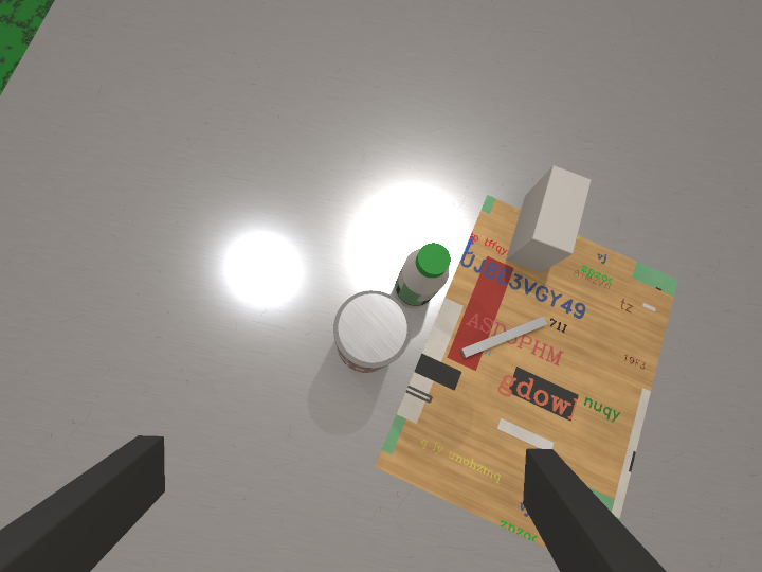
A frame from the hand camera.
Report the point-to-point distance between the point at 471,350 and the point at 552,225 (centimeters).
16 cm.
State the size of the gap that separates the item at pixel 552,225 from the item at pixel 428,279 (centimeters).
10 cm.
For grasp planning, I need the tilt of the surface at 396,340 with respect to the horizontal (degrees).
0 deg.
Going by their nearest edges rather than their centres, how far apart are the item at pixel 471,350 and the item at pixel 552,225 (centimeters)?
5 cm.
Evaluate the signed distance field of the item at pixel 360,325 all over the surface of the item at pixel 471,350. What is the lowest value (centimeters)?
8 cm.
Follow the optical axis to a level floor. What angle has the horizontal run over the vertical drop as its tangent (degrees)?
15 deg.
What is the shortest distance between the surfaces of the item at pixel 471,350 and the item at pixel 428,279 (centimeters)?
6 cm.
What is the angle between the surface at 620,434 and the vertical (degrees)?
90 deg.
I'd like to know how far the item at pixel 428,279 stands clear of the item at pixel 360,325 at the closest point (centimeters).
3 cm.
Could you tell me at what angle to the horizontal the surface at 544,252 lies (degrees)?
90 deg.
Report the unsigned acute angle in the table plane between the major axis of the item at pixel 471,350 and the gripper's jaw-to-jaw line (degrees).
23 deg.
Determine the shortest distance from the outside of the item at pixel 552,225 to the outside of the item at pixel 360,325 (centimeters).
17 cm.
